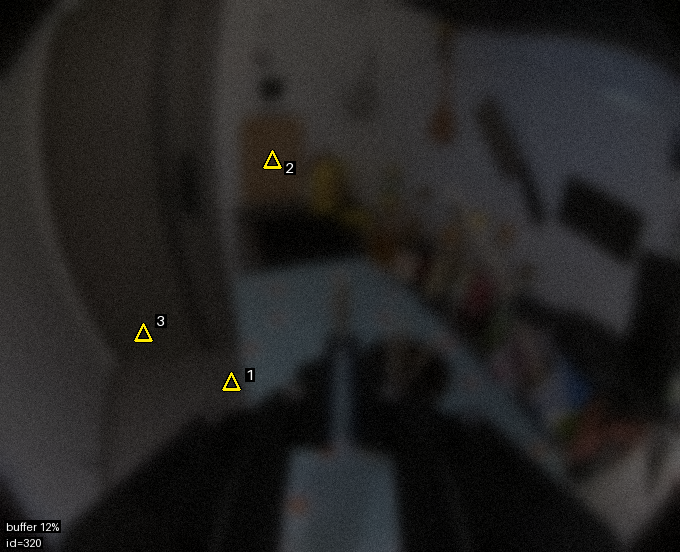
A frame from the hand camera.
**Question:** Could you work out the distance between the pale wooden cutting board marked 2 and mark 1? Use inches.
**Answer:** 46.5

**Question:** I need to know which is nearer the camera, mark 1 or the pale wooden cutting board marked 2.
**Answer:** pale wooden cutting board marked 2

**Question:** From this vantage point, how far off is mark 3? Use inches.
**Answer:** 46.2

